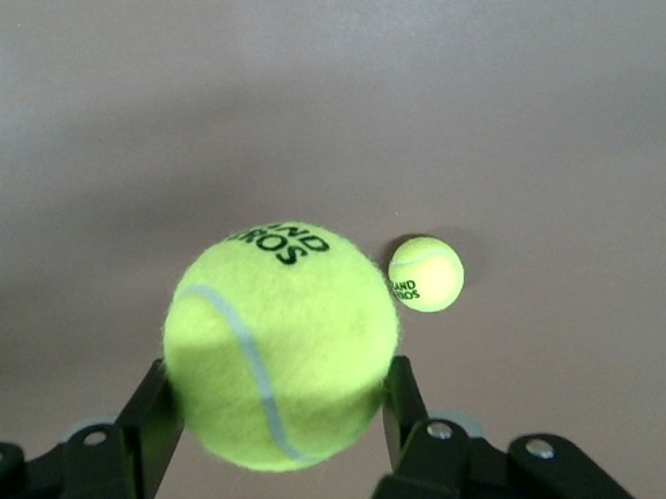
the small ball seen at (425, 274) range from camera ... 0.46 meters
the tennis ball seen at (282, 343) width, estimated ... 0.06 meters
